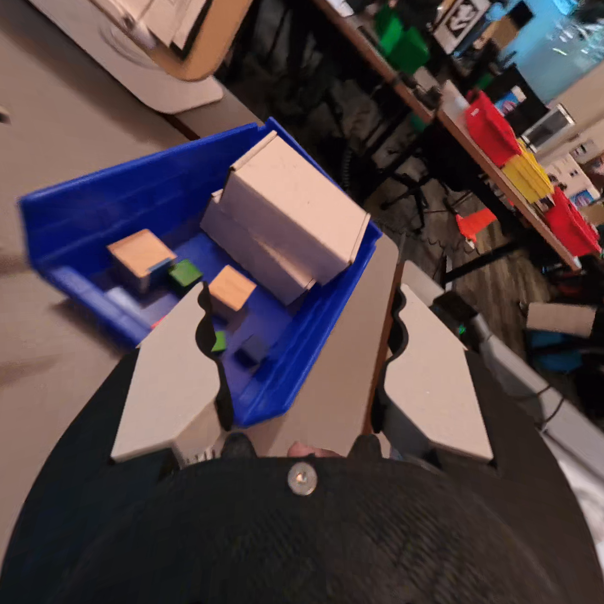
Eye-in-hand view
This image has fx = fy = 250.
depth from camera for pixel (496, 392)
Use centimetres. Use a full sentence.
Along the camera's viewing axis, pixel (496, 392) is 7.1 cm out.
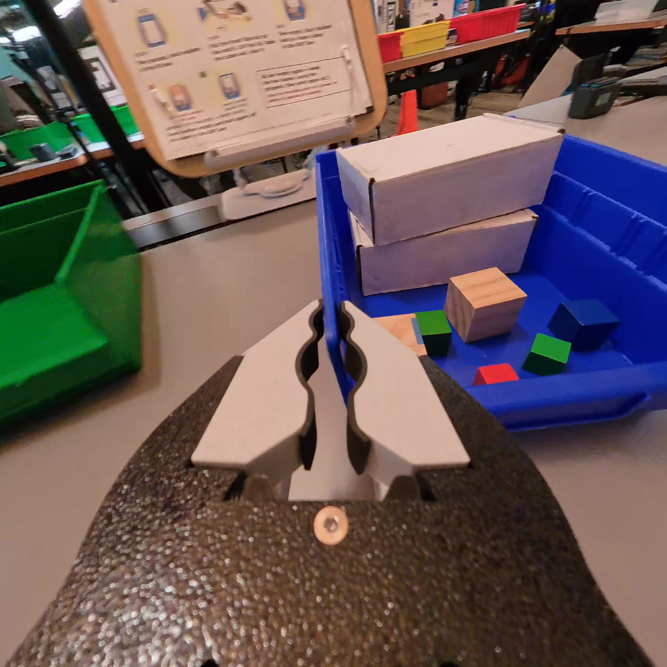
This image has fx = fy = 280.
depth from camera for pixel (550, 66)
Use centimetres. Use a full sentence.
Along the camera's viewing axis, pixel (550, 66) is 239.6 cm out.
